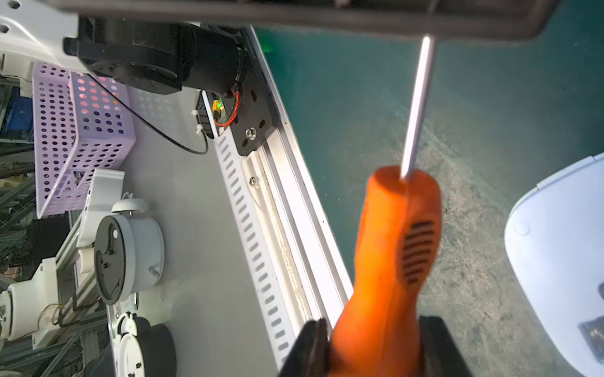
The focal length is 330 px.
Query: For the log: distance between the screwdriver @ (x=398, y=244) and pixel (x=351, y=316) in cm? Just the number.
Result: 2.3
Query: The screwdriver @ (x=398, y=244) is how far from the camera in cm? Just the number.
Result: 7.2
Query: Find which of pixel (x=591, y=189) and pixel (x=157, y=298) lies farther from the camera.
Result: pixel (x=157, y=298)
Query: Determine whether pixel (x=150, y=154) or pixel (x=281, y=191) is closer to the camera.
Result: pixel (x=281, y=191)
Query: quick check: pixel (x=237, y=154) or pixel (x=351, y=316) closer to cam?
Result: pixel (x=351, y=316)
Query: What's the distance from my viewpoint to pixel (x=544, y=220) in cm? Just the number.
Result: 14.9
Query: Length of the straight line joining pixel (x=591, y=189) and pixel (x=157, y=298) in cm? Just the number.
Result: 56.4
